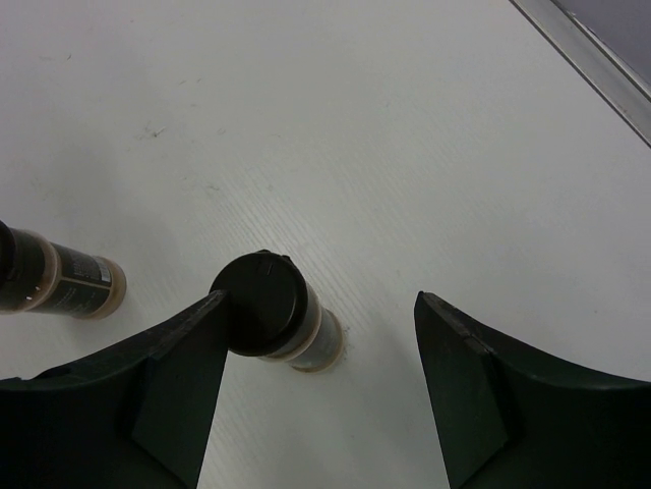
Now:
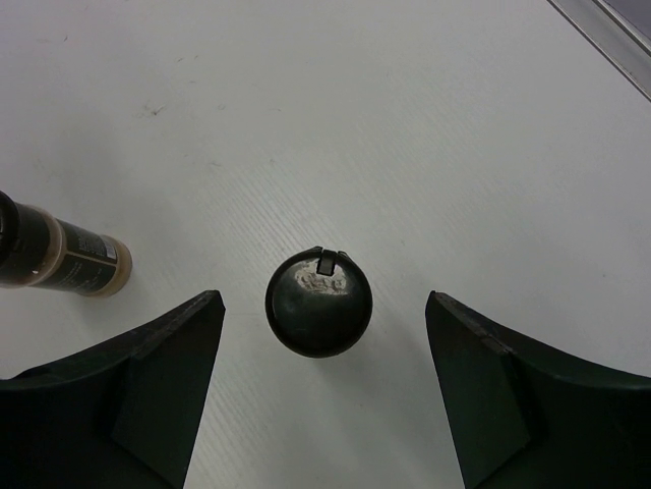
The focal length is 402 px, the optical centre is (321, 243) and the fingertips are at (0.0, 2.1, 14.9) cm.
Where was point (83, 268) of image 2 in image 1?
[77, 293]
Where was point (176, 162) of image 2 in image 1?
[175, 185]
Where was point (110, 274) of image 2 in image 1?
[104, 297]
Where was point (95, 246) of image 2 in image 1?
[89, 269]
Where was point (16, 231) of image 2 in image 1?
[12, 260]
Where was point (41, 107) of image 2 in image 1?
[40, 126]
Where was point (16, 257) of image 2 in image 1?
[11, 285]
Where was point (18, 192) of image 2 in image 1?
[15, 214]
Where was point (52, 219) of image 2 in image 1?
[47, 244]
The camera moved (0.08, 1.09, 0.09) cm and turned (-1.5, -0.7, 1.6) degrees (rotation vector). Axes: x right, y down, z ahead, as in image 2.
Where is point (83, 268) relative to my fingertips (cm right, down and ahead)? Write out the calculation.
In image 1: (77, 293)
Lens distortion: small
Corrected for the turn = (77, 293) rotated by (1.5, 0.7, -1.6) degrees = (86, 289)
Shift in y = 289 − 268 = 21 px
Pixels from centre = 289 − 243 = 46 px
Depth = (focal length × move down − pixels from centre × move ahead) / shift = (402 × 1.09 − 46 × 0.09) / 21 = (438.18 − 4.14) / 21 = 434.04 / 21 = 20.7 cm
Right of the camera = (x − centre x) × depth / focal length = (83 − 321) × 20.7 / 402 = -12.3 cm
Down from the camera = (y − centre y) × depth / focal length = (268 − 243) × 20.7 / 402 = 1.3 cm
From the fingertips = (right, down, depth) − fingertips = (-12.3, 1.3, 20.7) − (0.0, 2.1, 14.9) = (-12.3, -0.8, 5.8) cm
Would the fingertips close on that exact spot? no
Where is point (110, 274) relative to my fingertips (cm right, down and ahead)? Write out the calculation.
In image 1: (104, 297)
Lens distortion: small
Corrected for the turn = (104, 297) rotated by (1.5, 0.7, -1.6) degrees = (112, 292)
Shift in y = 292 − 274 = 18 px
Pixels from centre = 292 − 243 = 49 px
Depth = (focal length × move down − pixels from centre × move ahead) / shift = (402 × 1.09 − 49 × 0.09) / 18 = (438.18 − 4.41) / 18 = 433.77 / 18 = 24.1 cm
Right of the camera ≈ -12.8 cm
Down from the camera ≈ 1.9 cm
From the fingertips = (right, down, depth) − fingertips = (-12.8, 1.9, 24.1) − (0.0, 2.1, 14.9) = (-12.8, -0.2, 9.2) cm
Would the fingertips close on that exact spot? no
